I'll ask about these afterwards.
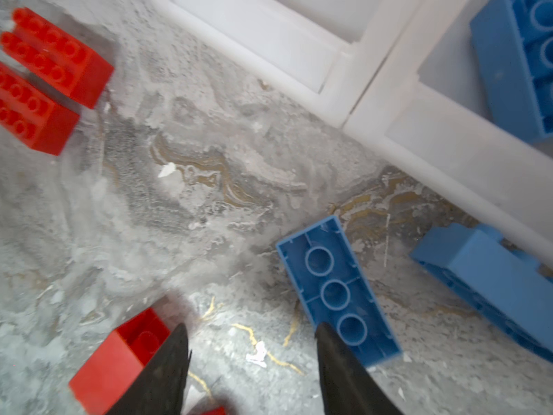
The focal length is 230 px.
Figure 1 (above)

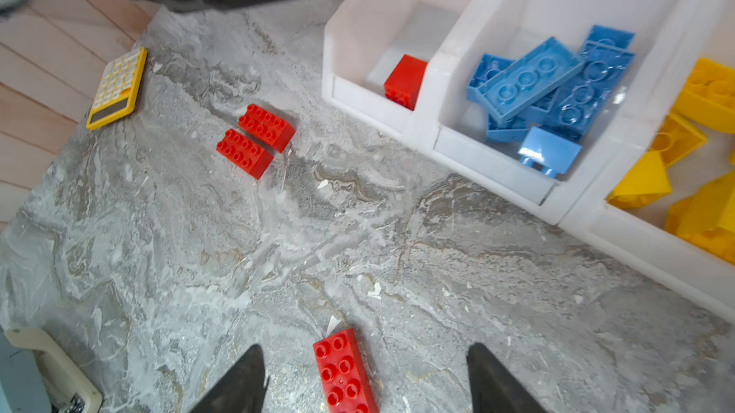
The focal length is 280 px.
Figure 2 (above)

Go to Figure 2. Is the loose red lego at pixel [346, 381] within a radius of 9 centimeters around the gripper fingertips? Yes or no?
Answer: no
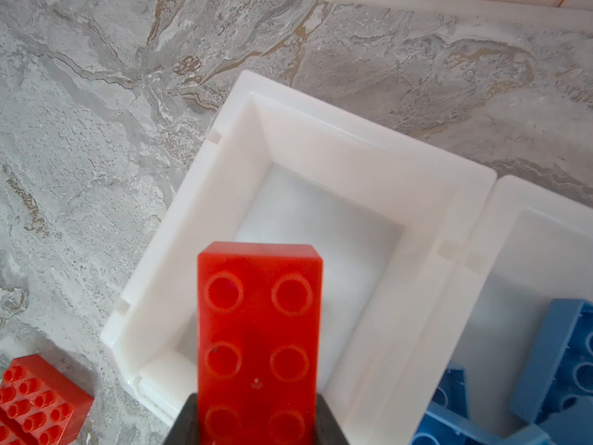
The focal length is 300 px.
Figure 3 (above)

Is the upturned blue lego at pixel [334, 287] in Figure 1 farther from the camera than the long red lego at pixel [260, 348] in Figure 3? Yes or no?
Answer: yes
